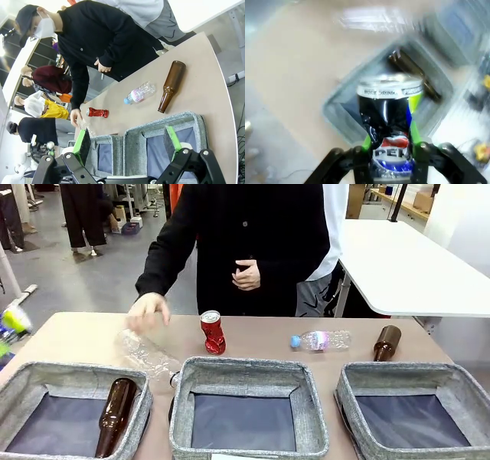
Prompt: the depth at the Bottle basket @ <335, 112> (centimetres)? A rough figure will do. Answer in JSON.
Response: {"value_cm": 31}

Prompt: Tell me the distance between the camera and the silver-grey can @ <390, 111>. Measure in centimetres. A rough figure will do. Answer in JSON.
Response: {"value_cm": 11}

Prompt: How far does the spot at pixel <302, 36> lie from the point of view of this shot (centimetres)? A rough figure will do. Answer in JSON.
Response: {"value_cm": 35}

Prompt: Can you tell how far the spot at pixel <322, 36> is from the camera (centimetres)? A rough figure will do. Answer in JSON.
Response: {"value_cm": 36}

Prompt: What's the distance between the Bottle basket @ <335, 112> and the silver-grey can @ <390, 111> (centimetres)? A rough figure will do. Answer in JSON.
Response: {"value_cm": 23}

